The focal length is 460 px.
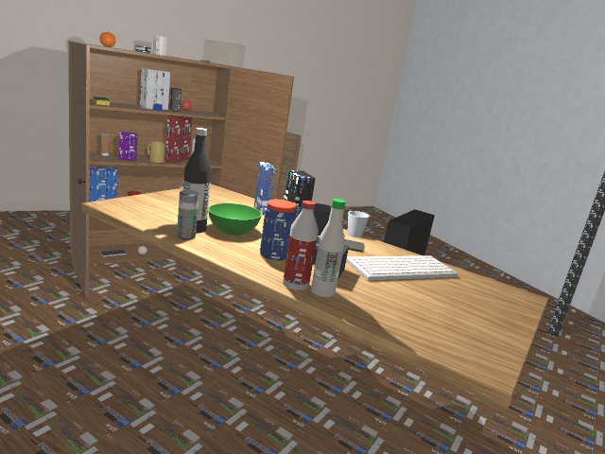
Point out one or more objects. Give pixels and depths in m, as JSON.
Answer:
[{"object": "bottle", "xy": [301, 249], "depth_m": 1.081}, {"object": "box", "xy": [264, 185], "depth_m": 1.602}, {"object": "cup", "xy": [356, 223], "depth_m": 1.532}]

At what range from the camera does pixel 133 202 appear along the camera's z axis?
1.55 m

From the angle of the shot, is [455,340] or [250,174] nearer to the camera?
[455,340]

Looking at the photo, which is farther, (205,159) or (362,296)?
(205,159)

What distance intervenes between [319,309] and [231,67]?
2159 millimetres

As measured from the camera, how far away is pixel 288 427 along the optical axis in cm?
176.2

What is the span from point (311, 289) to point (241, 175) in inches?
75.81

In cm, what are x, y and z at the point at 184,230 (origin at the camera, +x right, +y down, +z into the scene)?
(-33.0, 0.9, 129.9)

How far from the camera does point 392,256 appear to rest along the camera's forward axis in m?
1.38

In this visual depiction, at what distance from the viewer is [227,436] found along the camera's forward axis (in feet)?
5.50

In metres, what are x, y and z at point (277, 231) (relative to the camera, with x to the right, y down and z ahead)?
(-0.067, 0.011, 1.235)

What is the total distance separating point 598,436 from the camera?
1.99m

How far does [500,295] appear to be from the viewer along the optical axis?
4.163 feet

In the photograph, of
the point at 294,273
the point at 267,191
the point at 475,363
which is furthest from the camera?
the point at 267,191

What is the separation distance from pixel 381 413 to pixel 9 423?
4.499ft

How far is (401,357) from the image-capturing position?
943mm

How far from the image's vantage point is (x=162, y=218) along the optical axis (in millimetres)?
1454

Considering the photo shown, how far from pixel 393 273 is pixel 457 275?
215 mm
